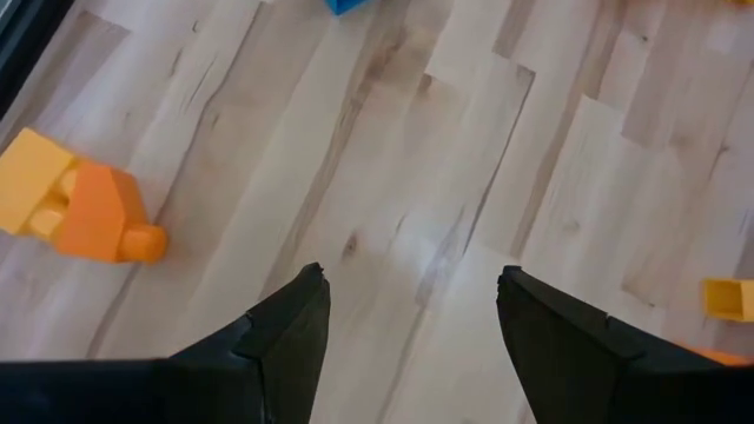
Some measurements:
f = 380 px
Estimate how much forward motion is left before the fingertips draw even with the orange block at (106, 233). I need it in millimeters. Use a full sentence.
Depth-wise, along the approach, the orange block at (106, 233) lies in front of the fingers by 135 millimeters.

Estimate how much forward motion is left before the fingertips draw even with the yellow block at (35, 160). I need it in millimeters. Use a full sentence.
Depth-wise, along the approach, the yellow block at (35, 160) lies in front of the fingers by 151 millimeters.

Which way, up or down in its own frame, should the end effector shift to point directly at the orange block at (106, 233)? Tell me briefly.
It's down in the gripper's frame.

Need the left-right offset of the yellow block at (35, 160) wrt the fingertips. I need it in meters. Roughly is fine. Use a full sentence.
The TCP must translate sideways to align with the yellow block at (35, 160), by 0.24 meters to the left.

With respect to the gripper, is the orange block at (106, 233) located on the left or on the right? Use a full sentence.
To center on the orange block at (106, 233), the arm must translate left.

